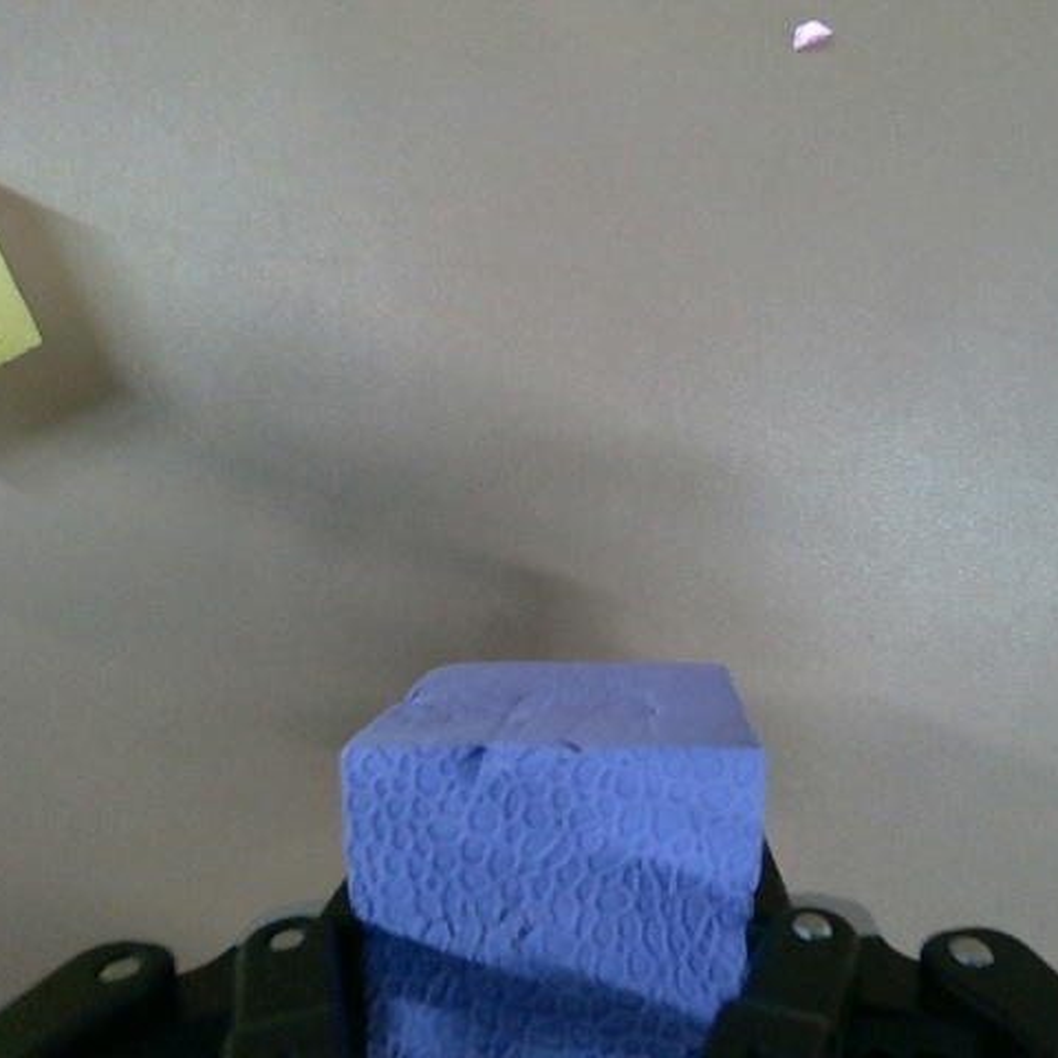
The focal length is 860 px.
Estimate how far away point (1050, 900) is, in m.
0.252
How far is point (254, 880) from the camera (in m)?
0.271
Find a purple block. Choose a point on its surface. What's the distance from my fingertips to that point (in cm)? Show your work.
Where the fingertips would meet: pixel (572, 843), depth: about 16.4 cm
Purple block: pixel (552, 821), depth: about 11.0 cm
Forward = object depth - fingertip depth = 11.0 - 16.4 = -5.4 cm
Right of the fingertips: about 0.1 cm
Down from the fingertips: about -2.2 cm
Distance = sqrt(forward^2 + right^2 + down^2) = sqrt((-5.4)^2 + 0.1^2 + (-2.2)^2) = 5.8 cm
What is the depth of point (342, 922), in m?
0.120
